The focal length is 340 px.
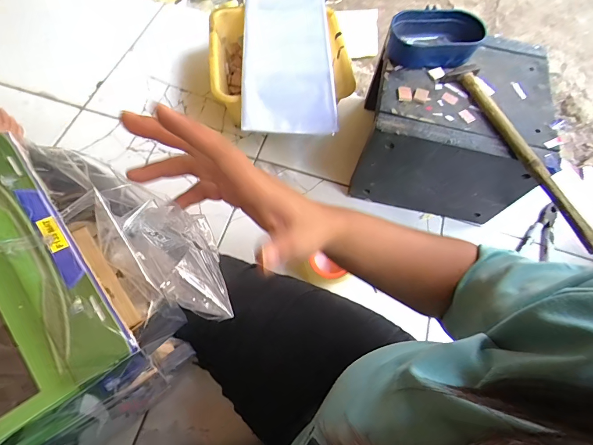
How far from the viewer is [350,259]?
0.30 m

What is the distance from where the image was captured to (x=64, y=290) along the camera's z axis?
5.93 inches

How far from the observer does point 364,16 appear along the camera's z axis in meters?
1.03

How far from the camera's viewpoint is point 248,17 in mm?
705

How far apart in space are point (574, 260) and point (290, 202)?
729 millimetres

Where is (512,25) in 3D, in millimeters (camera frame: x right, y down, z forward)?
(658, -600, 1044)

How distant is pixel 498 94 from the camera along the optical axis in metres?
0.61

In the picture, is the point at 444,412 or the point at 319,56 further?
the point at 319,56

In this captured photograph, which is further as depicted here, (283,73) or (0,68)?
(0,68)

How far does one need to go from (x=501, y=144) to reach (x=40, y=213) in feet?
1.83

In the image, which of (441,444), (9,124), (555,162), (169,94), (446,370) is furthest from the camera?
(169,94)

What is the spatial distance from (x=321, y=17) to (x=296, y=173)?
0.34 metres

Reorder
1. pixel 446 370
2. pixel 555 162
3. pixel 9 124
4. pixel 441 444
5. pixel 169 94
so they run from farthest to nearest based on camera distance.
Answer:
1. pixel 169 94
2. pixel 9 124
3. pixel 555 162
4. pixel 446 370
5. pixel 441 444

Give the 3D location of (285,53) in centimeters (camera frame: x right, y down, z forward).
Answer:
(-2.2, -33.3, 67.4)

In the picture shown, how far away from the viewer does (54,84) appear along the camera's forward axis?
77.3cm

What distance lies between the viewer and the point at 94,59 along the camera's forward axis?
81.8cm

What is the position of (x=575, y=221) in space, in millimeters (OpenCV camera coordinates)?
(364, -1, 447)

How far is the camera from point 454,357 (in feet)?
0.73

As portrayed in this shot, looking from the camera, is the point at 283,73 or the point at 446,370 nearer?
the point at 446,370

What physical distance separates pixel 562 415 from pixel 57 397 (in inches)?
8.95

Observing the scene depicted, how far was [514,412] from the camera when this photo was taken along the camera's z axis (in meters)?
0.18

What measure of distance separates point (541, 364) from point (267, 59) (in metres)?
0.64

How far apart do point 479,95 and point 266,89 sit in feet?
1.15
